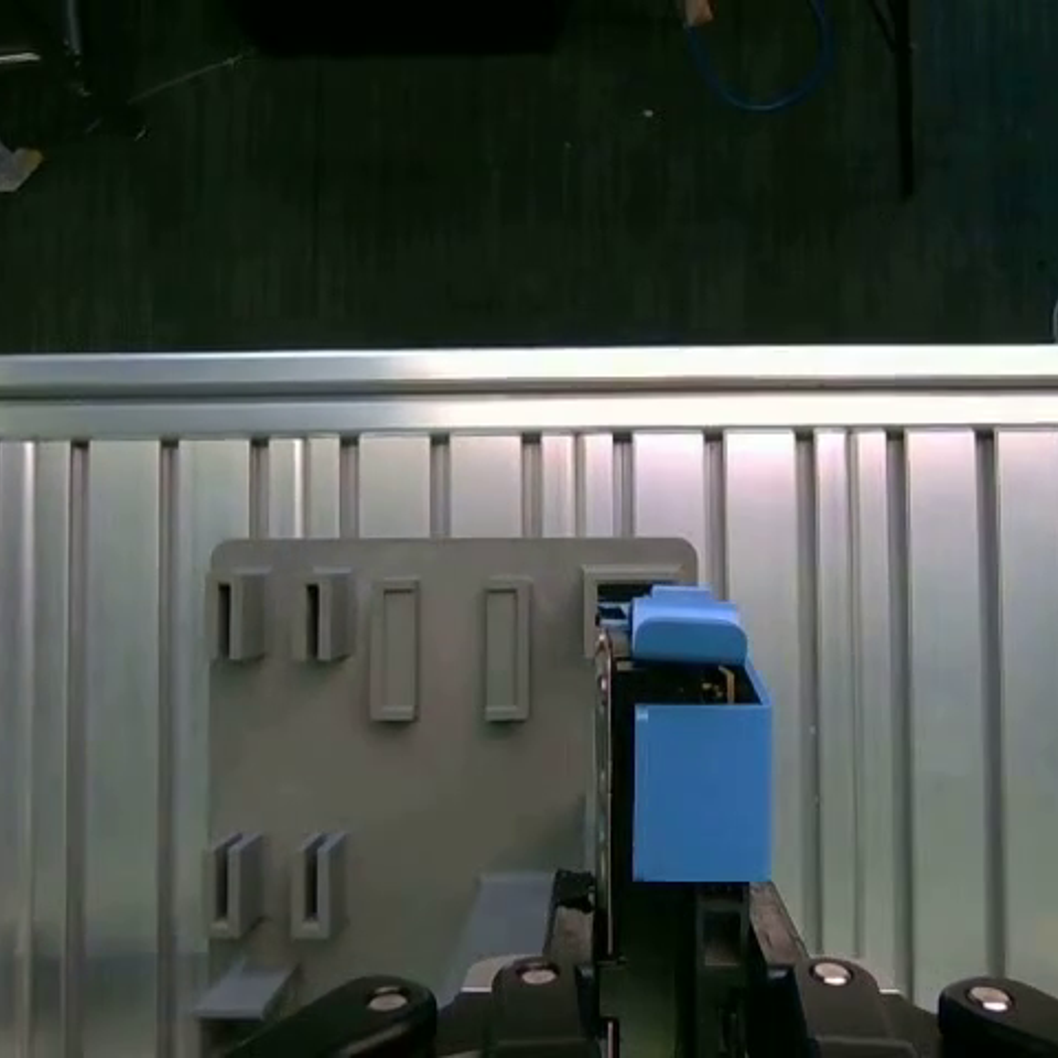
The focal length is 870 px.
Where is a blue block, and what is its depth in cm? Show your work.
Pixel: (704, 754)
Opposite edges: (702, 706), (702, 882)
Apparent size = 882 - 706 = 176 px
Physical size: about 2.4 cm
Distance from the camera = focal length * physical size / apparent size = 870 * 2.4 / 176 = 11.9 cm
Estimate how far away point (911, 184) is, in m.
1.213
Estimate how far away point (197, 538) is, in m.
0.375
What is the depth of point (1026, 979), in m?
0.375
